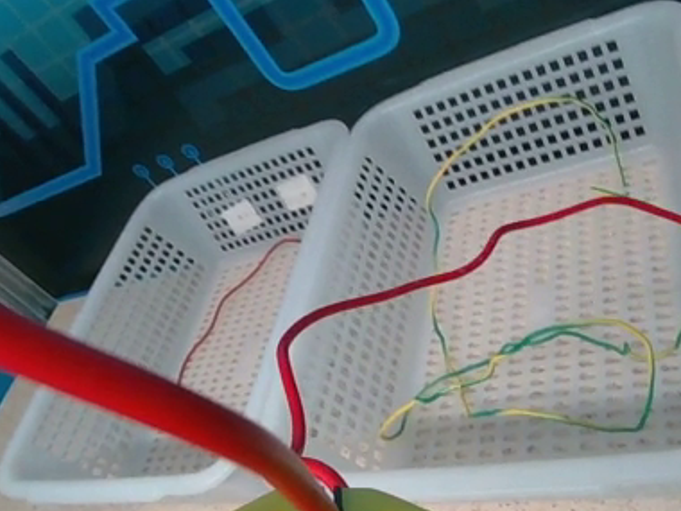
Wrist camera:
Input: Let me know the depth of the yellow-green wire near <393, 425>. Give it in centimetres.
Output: 48.0 cm
